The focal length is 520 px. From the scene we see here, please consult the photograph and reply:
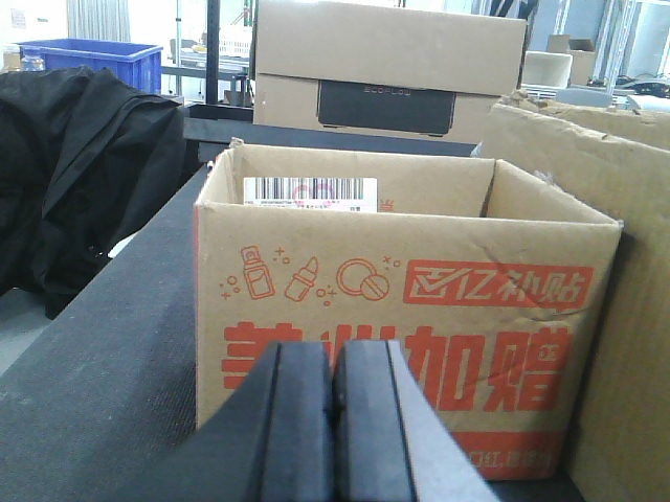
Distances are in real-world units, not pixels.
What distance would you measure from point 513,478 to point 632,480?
0.069 m

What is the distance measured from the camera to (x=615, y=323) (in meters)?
0.265

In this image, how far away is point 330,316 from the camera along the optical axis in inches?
10.15

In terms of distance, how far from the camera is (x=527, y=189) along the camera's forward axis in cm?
34.2

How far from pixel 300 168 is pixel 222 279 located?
0.160 meters

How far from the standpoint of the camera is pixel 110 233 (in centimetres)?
107.0

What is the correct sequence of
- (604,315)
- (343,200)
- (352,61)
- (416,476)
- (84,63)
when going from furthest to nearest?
(84,63) → (352,61) → (343,200) → (604,315) → (416,476)

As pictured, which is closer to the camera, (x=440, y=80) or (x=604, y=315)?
(x=604, y=315)

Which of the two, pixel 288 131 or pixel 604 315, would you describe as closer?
pixel 604 315

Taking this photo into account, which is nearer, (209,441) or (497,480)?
(209,441)

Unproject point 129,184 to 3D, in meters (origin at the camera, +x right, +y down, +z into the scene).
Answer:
(-0.394, -0.089, 1.055)

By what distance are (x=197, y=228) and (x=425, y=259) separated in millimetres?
108

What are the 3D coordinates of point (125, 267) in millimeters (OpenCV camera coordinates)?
(-210, 41, 551)

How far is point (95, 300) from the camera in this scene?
0.483 meters

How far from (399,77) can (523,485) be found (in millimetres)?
732

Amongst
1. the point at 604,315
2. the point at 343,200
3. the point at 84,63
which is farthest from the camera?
the point at 84,63

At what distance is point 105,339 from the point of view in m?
0.423

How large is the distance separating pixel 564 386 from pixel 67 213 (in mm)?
985

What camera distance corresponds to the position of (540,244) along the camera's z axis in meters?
0.250

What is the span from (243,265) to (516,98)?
31.1 cm

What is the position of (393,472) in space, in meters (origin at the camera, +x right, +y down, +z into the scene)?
(0.009, 0.032, 0.068)

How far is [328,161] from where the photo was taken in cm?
38.9

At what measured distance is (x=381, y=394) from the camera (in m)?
0.085
